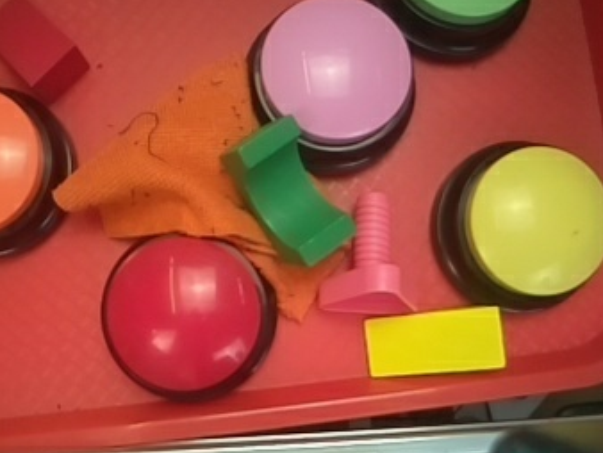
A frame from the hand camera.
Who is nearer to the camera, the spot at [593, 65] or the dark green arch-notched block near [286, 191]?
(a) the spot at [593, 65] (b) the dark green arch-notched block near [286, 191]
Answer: b
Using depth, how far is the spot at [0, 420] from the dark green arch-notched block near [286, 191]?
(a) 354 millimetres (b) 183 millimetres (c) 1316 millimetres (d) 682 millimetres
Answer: b
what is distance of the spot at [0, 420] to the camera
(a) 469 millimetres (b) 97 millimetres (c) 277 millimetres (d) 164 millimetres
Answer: c
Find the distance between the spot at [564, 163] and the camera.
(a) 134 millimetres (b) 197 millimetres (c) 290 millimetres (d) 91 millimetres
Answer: c
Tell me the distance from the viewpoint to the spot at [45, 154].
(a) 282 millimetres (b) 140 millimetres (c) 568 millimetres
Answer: a
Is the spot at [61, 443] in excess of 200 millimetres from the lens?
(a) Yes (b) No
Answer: a
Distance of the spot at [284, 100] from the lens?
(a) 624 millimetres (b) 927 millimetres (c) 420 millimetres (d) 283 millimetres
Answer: d
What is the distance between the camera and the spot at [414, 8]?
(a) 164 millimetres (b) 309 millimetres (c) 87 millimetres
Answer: b
